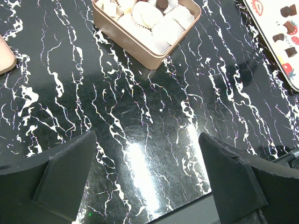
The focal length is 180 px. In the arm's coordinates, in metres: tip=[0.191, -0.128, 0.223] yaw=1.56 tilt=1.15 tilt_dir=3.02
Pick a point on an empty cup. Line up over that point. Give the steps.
Empty cup: at (166, 34)
Going straight down, the gripper lands at: (120, 152)
Error right in the picture ≈ 0.085 m
Error up in the picture ≈ 0.261 m
Picture right, in the arm's axes = (cos(yaw), sin(yaw)) = (cos(1.56), sin(1.56)) = (0.011, 1.000)
Picture up, in the arm's axes = (-sin(yaw), cos(yaw)) = (-1.000, 0.011)
Move = error right × picture right + error up × picture up = 0.085 × (0.011, 1.000) + 0.261 × (-1.000, 0.011) = (-0.260, 0.088) m
Goal = tip + move = (0.191, -0.128) + (-0.260, 0.088) = (-0.069, -0.040) m
Length of the move = √((-0.260)² + 0.088²) = 0.274 m
Lined up before the move (within 0.02 m)? 0.274 ≥ 0.02, so no
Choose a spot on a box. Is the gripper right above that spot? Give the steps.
Box: at (136, 44)
Going straight down, the gripper lands at: (120, 152)
Error right in the picture ≈ 0.014 m
Error up in the picture ≈ 0.208 m
Picture right, in the arm's axes = (cos(yaw), sin(yaw)) = (cos(1.56), sin(1.56)) = (0.011, 1.000)
Picture up, in the arm's axes = (-sin(yaw), cos(yaw)) = (-1.000, 0.011)
Move = error right × picture right + error up × picture up = 0.014 × (0.011, 1.000) + 0.208 × (-1.000, 0.011) = (-0.208, 0.016) m
Goal = tip + move = (0.191, -0.128) + (-0.208, 0.016) = (-0.017, -0.112) m
Length of the move = √((-0.208)² + 0.016²) = 0.209 m
Lined up (within 0.02 m)? 0.209 ≥ 0.02, so no
